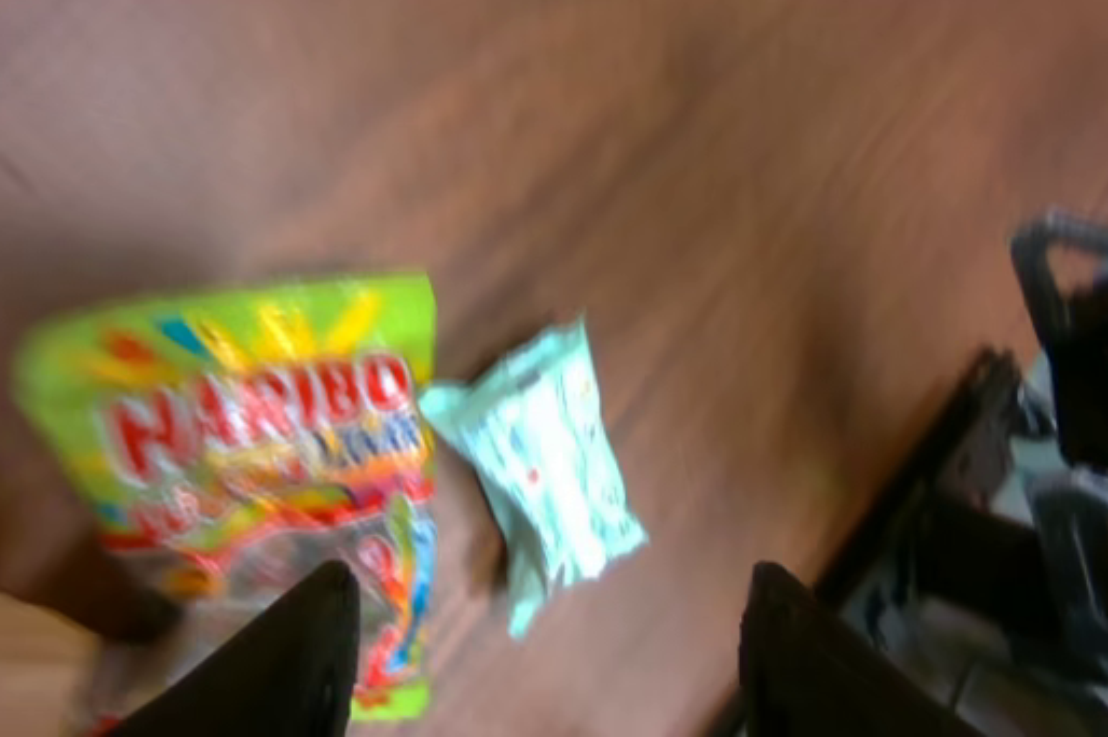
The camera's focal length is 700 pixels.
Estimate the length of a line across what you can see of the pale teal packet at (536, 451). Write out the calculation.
Actual size ≈ 10.3 cm
Edge pixels: (501, 360), (586, 579)
Size in the image = √((586 − 501)² + (579 − 360)²) = 235 px
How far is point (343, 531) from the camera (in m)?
0.248
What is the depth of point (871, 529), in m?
0.445
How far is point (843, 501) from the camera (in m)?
0.441
